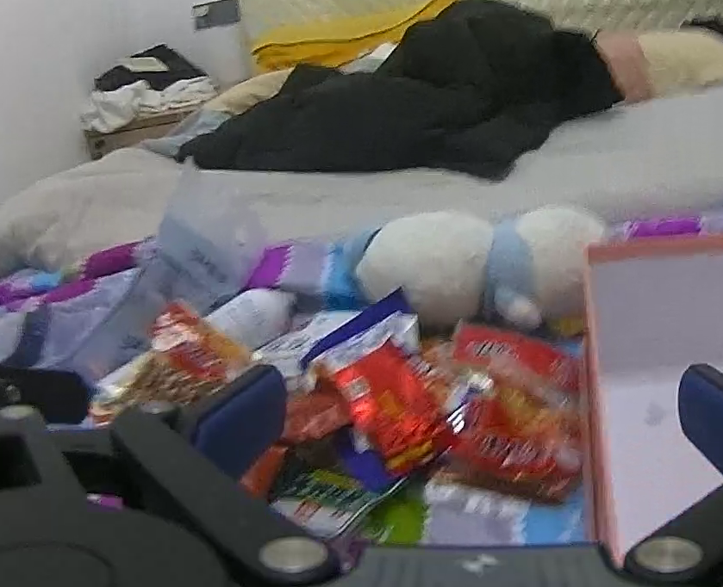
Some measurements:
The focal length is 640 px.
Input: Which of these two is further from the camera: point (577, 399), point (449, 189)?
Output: point (449, 189)
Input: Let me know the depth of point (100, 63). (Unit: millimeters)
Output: around 1939 mm
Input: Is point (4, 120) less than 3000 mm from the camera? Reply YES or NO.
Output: YES
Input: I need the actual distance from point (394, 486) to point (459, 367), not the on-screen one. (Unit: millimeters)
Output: around 125 mm
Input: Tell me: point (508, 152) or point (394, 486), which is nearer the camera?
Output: point (394, 486)
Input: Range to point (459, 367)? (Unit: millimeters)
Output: around 496 mm
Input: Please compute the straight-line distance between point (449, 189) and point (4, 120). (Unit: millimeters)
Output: around 1362 mm
